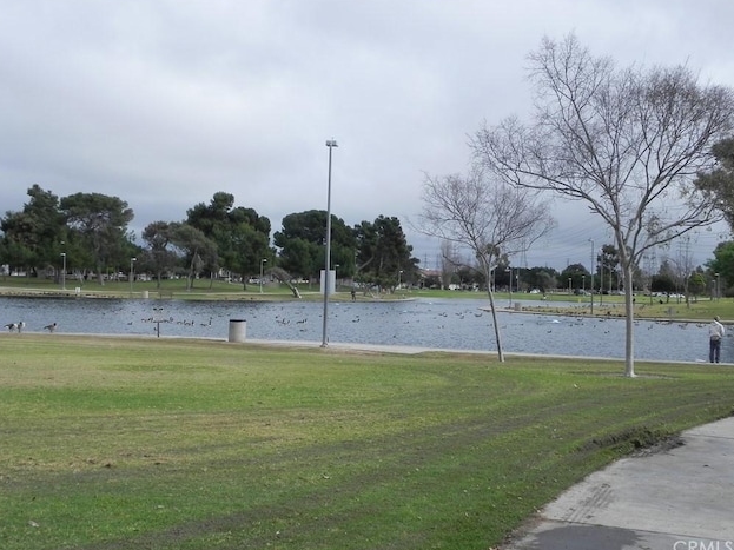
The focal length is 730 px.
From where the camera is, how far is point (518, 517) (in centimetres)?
670

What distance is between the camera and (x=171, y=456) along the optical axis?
8.16 m

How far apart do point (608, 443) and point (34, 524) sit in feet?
24.2

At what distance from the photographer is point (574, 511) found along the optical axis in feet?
22.9

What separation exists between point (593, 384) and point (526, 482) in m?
9.21

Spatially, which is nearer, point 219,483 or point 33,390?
point 219,483

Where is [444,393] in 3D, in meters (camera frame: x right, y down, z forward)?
(1.49, 2.28, 13.95)

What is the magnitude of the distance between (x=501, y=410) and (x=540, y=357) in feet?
50.3

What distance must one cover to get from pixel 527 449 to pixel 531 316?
6922 centimetres

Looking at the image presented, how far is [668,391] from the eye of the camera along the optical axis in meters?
15.8

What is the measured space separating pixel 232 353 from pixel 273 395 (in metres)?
10.4

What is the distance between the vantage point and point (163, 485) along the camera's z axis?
7.01 m

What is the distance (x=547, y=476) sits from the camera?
817 cm

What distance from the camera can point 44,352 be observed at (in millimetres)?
20039

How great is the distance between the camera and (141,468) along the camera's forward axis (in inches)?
300

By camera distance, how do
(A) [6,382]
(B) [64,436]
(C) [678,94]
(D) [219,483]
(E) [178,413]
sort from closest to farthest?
(D) [219,483], (B) [64,436], (E) [178,413], (A) [6,382], (C) [678,94]

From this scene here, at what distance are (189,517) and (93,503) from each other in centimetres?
96

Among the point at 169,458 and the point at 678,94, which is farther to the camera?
the point at 678,94

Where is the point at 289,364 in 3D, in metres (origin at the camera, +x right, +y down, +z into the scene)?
(-2.06, 2.37, 19.23)

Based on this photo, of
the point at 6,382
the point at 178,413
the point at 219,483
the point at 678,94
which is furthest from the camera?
the point at 678,94

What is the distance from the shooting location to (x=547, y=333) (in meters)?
49.0

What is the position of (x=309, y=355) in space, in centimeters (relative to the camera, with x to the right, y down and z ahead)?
(-190, 264, 2395)

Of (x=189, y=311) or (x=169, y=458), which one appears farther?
(x=189, y=311)
